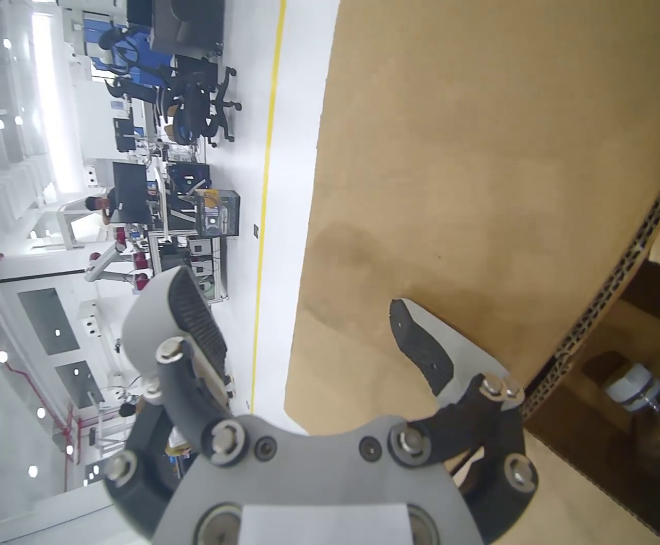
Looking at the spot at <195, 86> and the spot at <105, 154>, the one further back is the spot at <105, 154>.
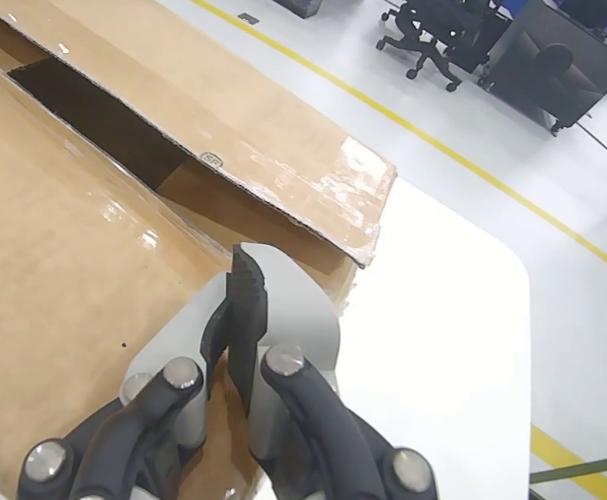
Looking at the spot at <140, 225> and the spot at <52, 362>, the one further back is the spot at <140, 225>.
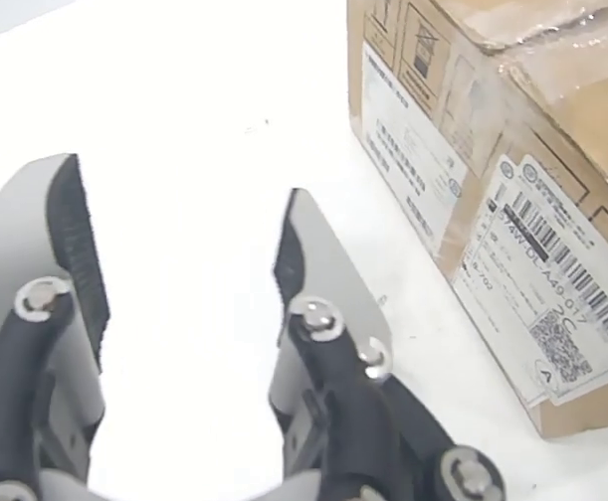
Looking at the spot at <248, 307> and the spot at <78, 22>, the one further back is the spot at <78, 22>.
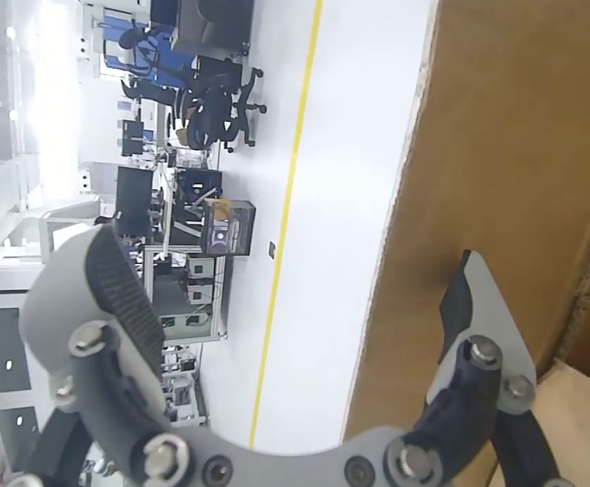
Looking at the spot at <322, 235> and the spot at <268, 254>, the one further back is the spot at <268, 254>.
